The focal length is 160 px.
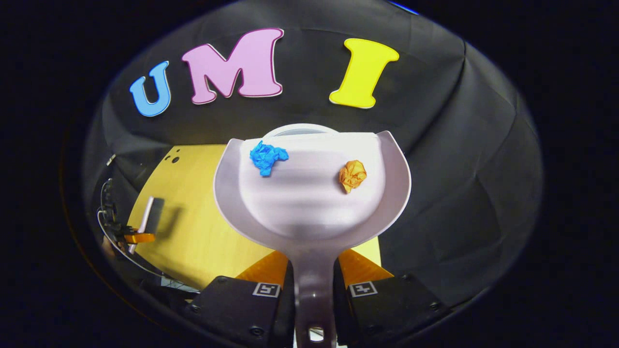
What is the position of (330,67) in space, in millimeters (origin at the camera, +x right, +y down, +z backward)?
(58, -364, -338)

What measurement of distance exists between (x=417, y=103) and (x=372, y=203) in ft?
1.801

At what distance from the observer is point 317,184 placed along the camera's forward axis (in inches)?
7.00

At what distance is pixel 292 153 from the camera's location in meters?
0.192

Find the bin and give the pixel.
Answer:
(300, 128)

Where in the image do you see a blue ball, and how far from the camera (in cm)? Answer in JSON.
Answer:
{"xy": [267, 157], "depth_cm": 18.1}

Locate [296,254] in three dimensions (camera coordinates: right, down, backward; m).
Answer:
(-0.012, 0.071, -0.111)

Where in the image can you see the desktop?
[193,218]

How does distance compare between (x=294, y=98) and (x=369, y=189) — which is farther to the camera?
(x=294, y=98)

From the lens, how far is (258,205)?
167mm

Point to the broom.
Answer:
[147, 223]

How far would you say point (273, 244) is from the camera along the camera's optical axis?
12.2cm

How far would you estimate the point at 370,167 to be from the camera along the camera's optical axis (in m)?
0.178

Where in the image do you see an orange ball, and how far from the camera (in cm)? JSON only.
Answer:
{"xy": [353, 174], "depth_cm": 17.0}

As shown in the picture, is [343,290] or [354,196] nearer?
[343,290]

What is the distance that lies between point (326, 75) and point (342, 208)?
0.438 meters

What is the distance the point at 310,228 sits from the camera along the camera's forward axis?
0.152 meters

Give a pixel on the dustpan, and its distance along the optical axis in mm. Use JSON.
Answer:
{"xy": [312, 193], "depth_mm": 174}

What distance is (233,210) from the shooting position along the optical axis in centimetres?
14.1

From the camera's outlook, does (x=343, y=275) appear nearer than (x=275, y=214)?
Yes

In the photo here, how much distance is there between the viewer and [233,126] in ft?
1.820

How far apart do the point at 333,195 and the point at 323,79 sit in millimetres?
423

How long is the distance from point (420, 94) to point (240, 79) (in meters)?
0.624
